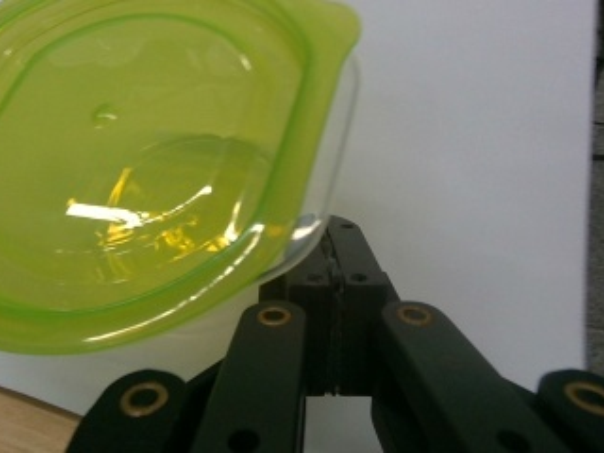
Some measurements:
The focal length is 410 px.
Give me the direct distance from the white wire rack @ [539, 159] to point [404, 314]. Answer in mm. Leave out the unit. No white wire rack visible.
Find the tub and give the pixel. [117, 170]
